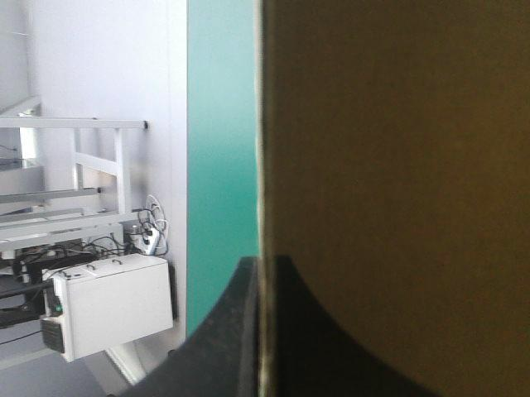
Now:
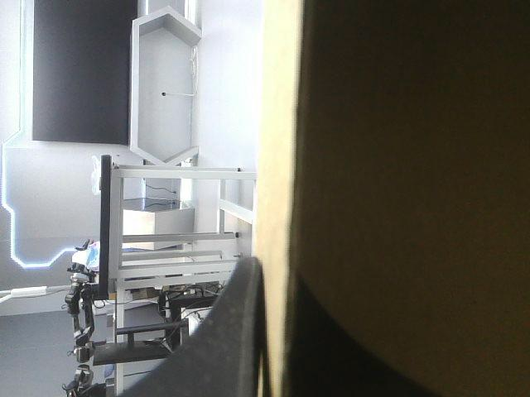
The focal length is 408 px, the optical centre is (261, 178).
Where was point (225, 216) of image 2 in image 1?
[83, 170]
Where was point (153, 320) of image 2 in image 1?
[7, 287]
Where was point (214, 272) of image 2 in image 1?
[74, 229]
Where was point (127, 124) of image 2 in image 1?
out of view
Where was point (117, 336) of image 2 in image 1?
out of view
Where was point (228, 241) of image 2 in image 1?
[88, 198]
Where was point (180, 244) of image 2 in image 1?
[29, 207]
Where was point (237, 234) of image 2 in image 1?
[99, 189]
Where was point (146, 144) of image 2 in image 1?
out of view
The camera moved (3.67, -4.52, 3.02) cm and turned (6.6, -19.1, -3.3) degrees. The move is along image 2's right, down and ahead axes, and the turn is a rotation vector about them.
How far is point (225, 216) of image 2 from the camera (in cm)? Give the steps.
Match in image 1: (83, 170)
Lens distortion: small
Corrected for the turn = (83, 170) rotated by (-6.6, 19.1, 3.3) degrees = (228, 211)
Disparity in y = 211 - 216 = -5 px, too small to triangulate
Depth: about 384.8 cm
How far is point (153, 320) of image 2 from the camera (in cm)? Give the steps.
Match in image 1: (7, 287)
Lens distortion: small
Corrected for the turn = (7, 287) rotated by (-6.6, 19.1, 3.3) degrees = (157, 311)
Disparity in y = 311 - 320 = -9 px, too small to triangulate
Depth: about 286.7 cm
